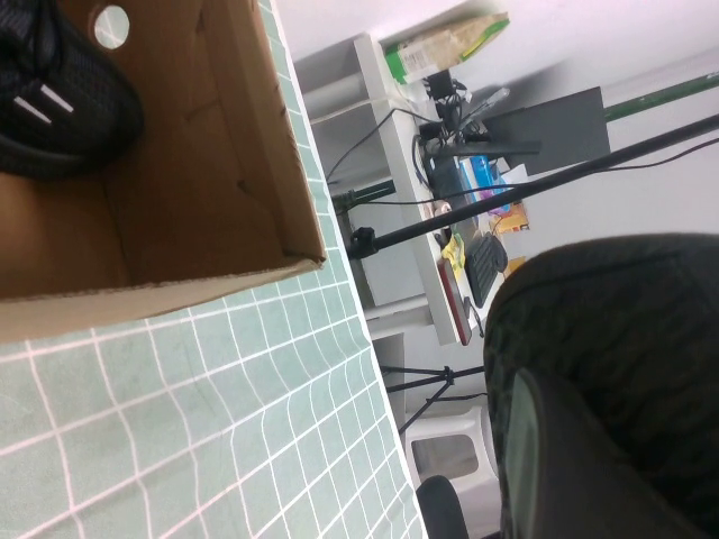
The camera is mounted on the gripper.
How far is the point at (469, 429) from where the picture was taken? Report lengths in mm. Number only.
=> 1970
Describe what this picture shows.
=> An open cardboard box with a black shoe in it sits on a pale green cloth with a white grid, with a large dark object close to the camera on the right and a cluttered white desk in the background.
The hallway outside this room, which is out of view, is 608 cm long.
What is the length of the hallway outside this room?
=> It is 608 cm.
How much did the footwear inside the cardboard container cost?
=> I can't tell the price from a photo.
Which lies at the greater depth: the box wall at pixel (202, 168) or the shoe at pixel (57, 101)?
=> box wall
